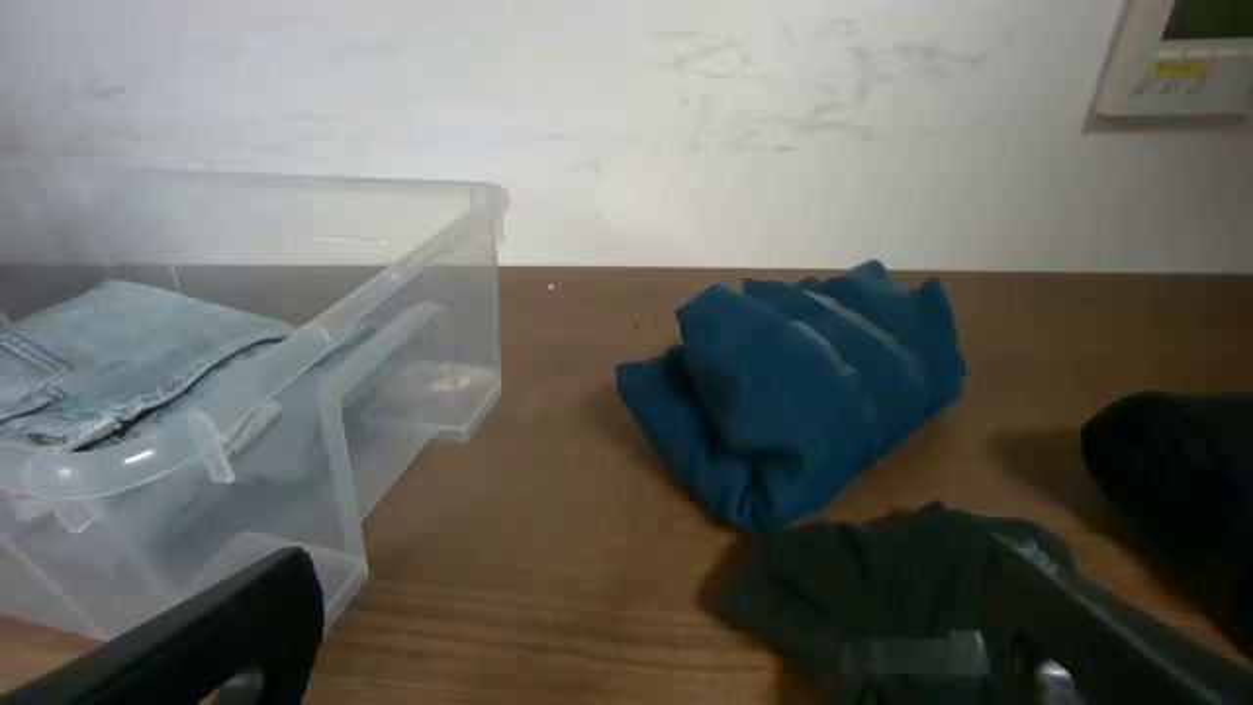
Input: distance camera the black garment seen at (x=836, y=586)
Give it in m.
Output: 0.26
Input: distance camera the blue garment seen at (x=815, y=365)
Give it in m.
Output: 0.30
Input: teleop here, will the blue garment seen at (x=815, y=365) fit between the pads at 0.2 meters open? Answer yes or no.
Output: yes
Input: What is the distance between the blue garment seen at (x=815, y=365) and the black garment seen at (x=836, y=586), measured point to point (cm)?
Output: 10
